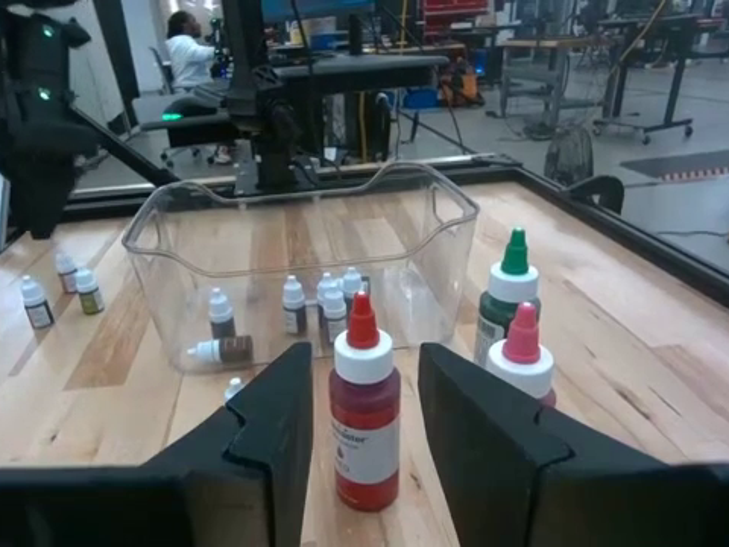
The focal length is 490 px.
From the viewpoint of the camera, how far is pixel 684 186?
3.049 metres

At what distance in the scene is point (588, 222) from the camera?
0.615 m

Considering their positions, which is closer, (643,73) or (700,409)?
(700,409)

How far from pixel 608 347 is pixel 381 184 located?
8.65 inches

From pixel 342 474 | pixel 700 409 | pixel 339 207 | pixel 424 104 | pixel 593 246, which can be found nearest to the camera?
pixel 342 474

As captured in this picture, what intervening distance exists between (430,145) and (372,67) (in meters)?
2.211

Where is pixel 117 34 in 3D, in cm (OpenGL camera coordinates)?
(-184.7, 179.2, -350.8)

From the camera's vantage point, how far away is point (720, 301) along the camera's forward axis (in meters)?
0.442

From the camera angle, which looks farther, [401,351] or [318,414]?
[401,351]

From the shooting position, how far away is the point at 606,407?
333 millimetres

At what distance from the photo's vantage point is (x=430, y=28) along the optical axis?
3.542 m

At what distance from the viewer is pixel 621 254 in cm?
53.9

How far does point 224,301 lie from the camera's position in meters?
0.314

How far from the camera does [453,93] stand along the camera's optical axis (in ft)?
12.210

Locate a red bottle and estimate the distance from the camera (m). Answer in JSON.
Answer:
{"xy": [362, 411], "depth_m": 0.227}

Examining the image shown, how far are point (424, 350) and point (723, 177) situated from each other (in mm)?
3770

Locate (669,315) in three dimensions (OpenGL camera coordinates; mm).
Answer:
(252, -35, -433)

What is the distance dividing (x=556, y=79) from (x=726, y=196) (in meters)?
1.345
